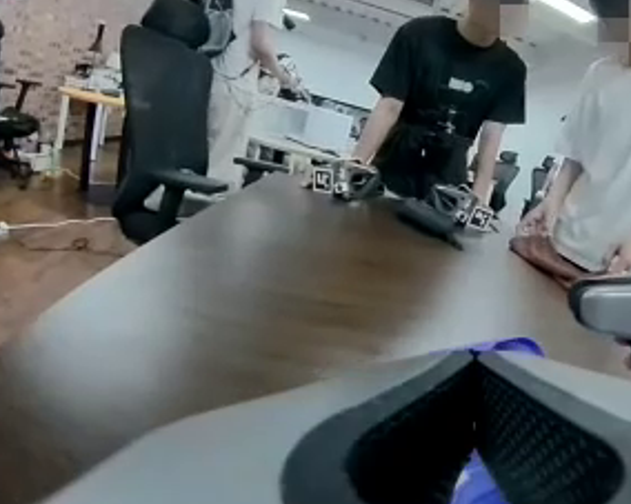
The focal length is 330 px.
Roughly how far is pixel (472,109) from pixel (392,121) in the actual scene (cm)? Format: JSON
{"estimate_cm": 25.6}
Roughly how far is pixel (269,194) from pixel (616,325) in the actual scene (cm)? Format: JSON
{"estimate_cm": 73.9}
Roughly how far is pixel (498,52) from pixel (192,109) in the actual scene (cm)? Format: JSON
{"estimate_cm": 114.0}
